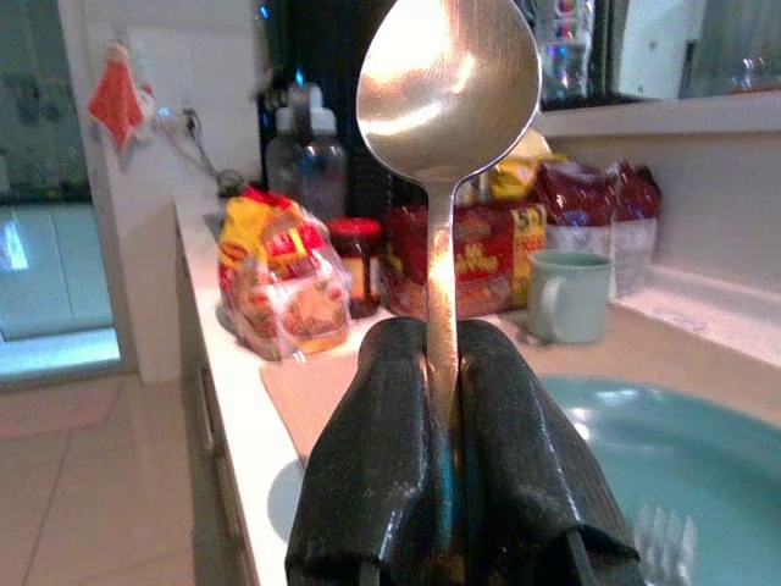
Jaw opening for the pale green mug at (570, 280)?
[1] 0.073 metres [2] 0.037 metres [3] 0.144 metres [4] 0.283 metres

1

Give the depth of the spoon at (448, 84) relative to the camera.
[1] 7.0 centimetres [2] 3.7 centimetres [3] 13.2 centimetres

3

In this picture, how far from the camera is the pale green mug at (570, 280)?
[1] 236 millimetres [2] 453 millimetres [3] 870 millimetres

2

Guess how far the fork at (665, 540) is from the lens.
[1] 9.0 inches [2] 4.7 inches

1

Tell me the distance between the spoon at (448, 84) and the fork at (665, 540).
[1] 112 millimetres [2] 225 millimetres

2

